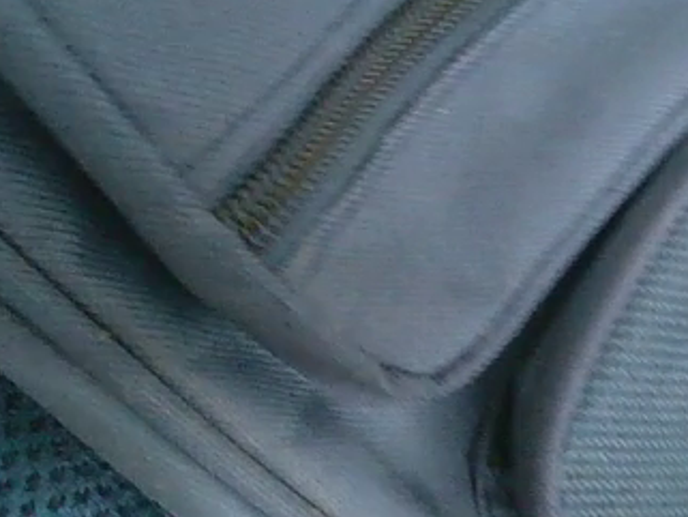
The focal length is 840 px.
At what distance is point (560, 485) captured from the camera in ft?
0.428

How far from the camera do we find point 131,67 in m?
0.094

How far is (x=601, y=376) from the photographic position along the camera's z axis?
0.439 ft

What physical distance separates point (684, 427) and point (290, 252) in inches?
3.42

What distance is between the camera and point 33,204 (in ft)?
0.312

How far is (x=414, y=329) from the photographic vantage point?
0.117 m

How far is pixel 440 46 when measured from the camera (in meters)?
0.117

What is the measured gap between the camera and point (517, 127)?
0.413ft

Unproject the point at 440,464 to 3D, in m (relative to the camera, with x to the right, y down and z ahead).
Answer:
(0.016, 0.034, 0.136)

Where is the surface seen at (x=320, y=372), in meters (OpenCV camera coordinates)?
(-0.003, 0.015, 0.113)

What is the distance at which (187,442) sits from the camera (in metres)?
0.107

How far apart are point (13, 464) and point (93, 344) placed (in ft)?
0.073

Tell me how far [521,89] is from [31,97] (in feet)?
0.225

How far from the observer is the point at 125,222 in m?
0.100

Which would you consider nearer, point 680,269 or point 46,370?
point 46,370

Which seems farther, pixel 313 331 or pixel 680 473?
pixel 680 473

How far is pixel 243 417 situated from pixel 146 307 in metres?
0.020

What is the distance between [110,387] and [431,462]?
5.6 centimetres

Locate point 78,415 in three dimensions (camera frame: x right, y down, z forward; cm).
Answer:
(-3.2, 1.9, 10.3)
